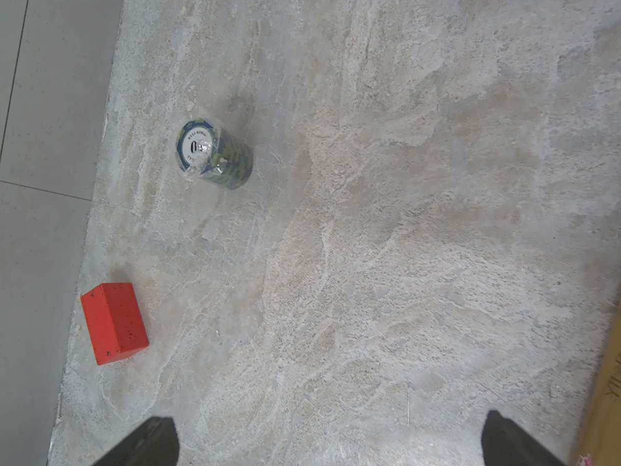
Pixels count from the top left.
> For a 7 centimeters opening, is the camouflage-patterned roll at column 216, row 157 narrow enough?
Yes
